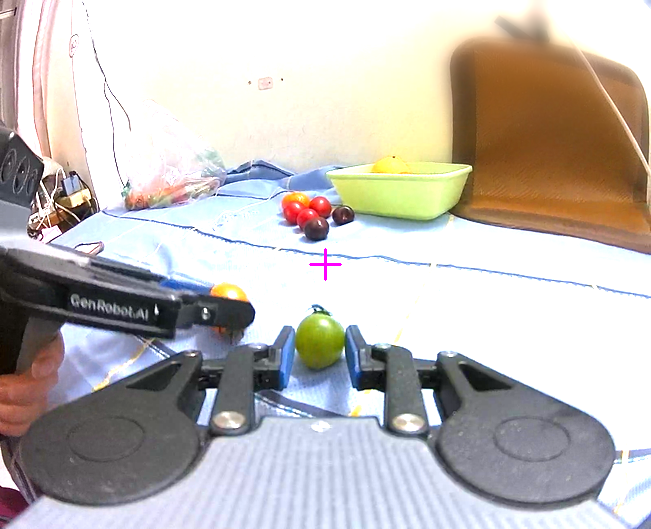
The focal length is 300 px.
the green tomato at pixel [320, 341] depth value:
13.9 cm
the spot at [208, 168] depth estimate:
57.7 cm
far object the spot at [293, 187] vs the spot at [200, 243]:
the spot at [293, 187]
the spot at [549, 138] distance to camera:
32.8 cm
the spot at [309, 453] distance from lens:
4.8 cm
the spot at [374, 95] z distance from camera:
44.6 cm
